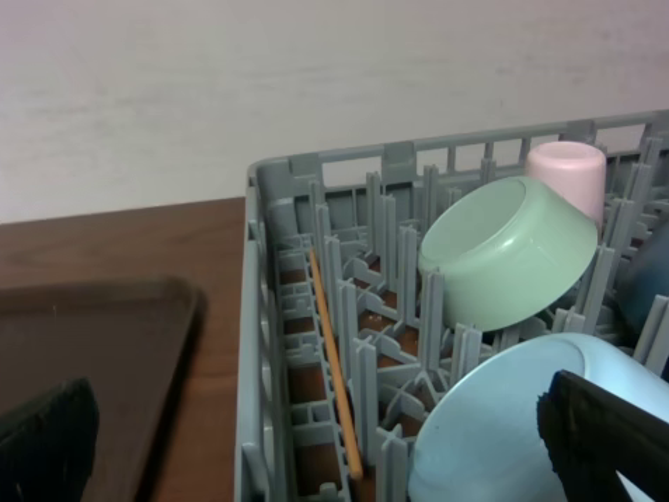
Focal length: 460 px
1. From where this photo was taken, how far away is the wooden stick? Tell me briefly.
Estimated at 25.2 cm.
2. How far should the end effector advance along its axis to be level with the pink cup? Tell me briefly.
Estimated 27.7 cm.
3. Find the gripper displacement, left-right and up-down in the camera view, that aligns it with the wooden stick. Tell me briefly.
2.3 cm right and 14.1 cm down to line up with the wooden stick.
4. Which way should the end effector shift to line up with the pink cup, left or right? Tell me briefly.
I'd say right.
